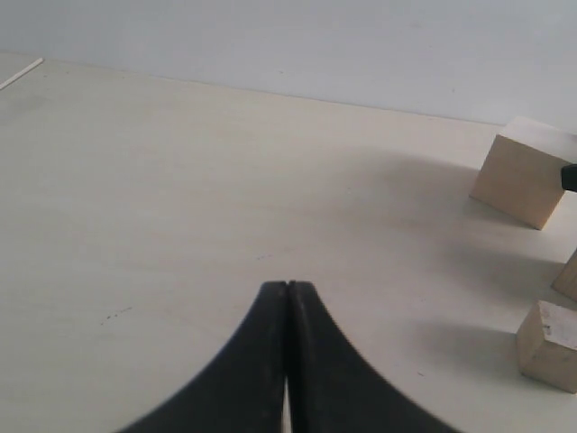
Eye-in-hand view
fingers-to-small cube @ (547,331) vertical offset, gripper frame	down by 4.7in
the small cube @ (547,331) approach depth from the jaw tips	5.9in
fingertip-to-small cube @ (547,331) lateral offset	right by 6.8in
